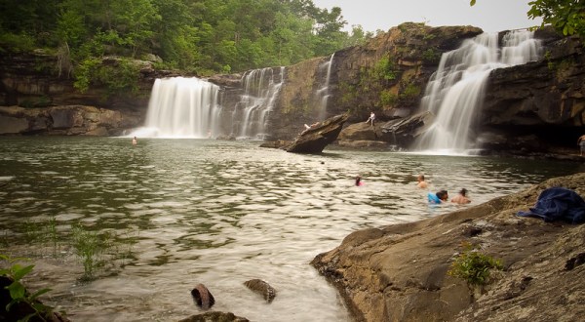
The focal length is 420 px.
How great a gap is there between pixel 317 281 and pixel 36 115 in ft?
153

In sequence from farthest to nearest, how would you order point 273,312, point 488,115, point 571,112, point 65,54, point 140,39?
point 140,39 → point 65,54 → point 488,115 → point 571,112 → point 273,312

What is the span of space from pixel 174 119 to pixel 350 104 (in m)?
22.0

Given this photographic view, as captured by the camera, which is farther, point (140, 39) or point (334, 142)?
point (140, 39)

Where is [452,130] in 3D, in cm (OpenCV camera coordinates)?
(1402, -268, 3647)

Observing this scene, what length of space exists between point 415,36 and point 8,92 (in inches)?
1712

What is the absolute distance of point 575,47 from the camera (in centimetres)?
2853

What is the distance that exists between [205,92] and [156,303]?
49138 millimetres

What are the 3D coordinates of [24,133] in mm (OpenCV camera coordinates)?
(-27646, -2870, 43094)

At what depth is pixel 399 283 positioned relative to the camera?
18.5ft

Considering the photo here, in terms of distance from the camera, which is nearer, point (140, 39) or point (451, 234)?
point (451, 234)

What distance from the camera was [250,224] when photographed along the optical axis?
10703 mm

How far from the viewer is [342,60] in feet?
163

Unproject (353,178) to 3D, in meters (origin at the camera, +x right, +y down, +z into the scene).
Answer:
(2.90, 0.81, 19.84)

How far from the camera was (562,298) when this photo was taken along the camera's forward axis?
320 centimetres

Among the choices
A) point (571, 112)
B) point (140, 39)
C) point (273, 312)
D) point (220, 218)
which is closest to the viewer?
point (273, 312)

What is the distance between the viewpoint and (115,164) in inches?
852

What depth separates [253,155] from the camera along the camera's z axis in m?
29.7

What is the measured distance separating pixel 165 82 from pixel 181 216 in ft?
142

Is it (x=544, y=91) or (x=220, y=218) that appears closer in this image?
(x=220, y=218)

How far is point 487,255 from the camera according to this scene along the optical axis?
205 inches

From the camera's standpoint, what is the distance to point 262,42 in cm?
7969

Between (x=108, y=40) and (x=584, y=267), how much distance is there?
187 feet
